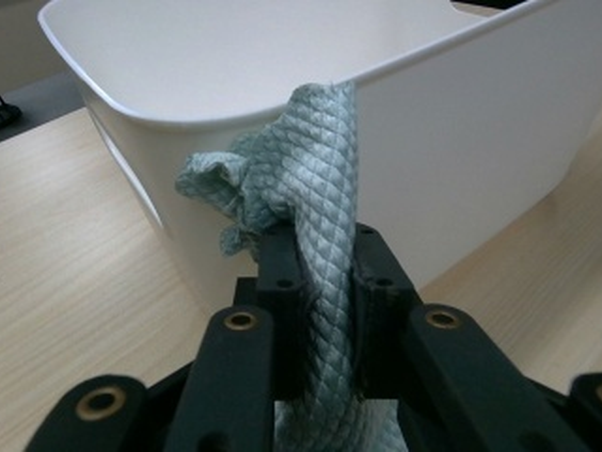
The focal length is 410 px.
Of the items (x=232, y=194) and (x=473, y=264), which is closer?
(x=232, y=194)

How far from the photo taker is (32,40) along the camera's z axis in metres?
1.355

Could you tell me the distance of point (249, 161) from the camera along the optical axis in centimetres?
9.6

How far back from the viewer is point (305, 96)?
0.300 ft

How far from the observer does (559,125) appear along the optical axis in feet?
0.742

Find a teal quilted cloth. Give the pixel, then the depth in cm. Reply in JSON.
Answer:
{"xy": [313, 179], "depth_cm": 9.2}

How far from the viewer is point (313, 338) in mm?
84

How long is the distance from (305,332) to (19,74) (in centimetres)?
172.4

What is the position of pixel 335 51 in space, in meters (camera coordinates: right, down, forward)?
(0.028, -0.142, 0.335)

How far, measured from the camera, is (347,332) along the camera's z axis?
85 millimetres

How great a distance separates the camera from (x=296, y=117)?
0.093 metres

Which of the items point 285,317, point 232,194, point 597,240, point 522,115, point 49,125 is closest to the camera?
point 285,317

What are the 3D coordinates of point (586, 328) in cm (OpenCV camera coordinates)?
(14.4, 5.2, 21.1)

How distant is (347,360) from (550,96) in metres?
0.184

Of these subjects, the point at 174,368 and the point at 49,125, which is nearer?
the point at 174,368

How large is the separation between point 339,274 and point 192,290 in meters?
0.181

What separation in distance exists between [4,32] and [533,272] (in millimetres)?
1673

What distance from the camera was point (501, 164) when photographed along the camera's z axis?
208 mm
